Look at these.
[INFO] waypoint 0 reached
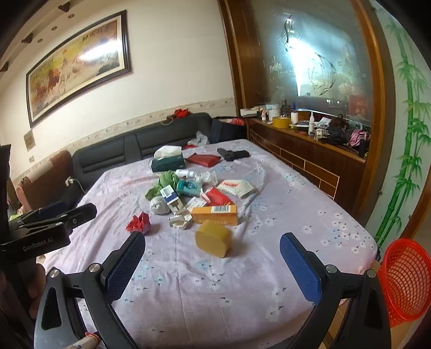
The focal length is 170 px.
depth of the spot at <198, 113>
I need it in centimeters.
roughly 169.1 cm
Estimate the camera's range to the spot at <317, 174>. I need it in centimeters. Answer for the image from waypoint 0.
roughly 63.5 cm
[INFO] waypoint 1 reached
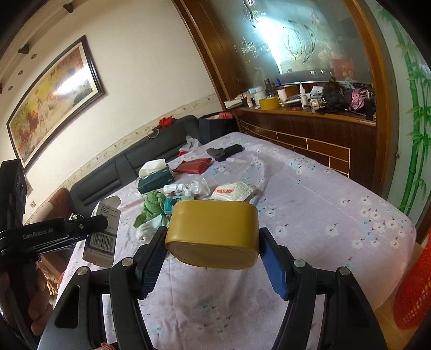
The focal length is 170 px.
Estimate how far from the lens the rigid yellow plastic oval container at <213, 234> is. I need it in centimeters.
roughly 9.7 cm
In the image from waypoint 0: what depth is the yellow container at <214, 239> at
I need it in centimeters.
roughly 28.0 cm
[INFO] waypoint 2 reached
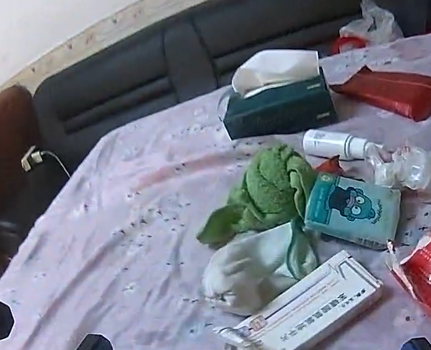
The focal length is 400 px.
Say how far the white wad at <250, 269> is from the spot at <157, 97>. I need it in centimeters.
roughly 144.7 cm
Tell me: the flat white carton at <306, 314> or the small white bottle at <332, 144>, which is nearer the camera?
the flat white carton
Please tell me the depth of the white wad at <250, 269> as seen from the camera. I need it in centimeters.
roughly 30.6 cm
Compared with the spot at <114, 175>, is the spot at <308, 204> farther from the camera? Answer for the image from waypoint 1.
nope
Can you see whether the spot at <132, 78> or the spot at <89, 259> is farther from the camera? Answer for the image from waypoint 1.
the spot at <132, 78>
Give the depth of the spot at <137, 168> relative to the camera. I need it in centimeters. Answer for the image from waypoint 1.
roughly 153.8 cm
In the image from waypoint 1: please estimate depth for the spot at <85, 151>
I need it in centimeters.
roughly 153.5 cm
